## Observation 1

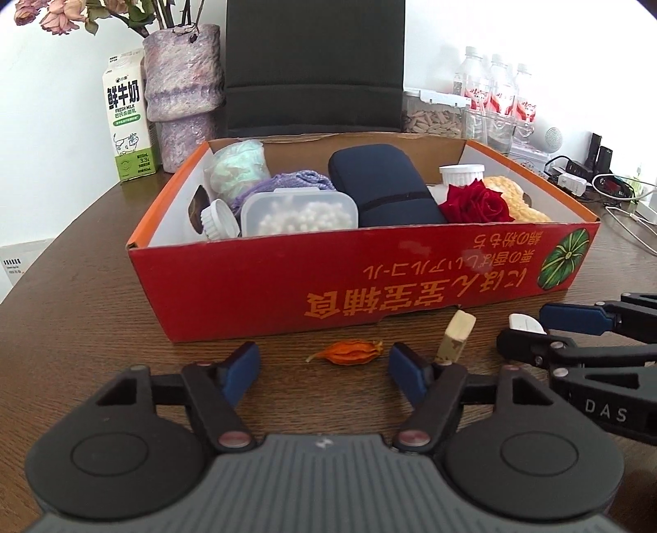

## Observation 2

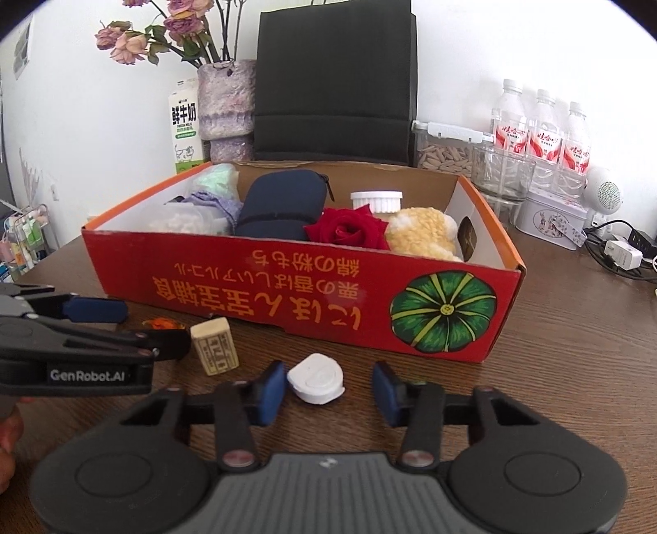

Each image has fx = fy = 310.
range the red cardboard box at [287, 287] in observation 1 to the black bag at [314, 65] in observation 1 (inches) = 14.3
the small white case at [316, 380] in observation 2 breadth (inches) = 1.1
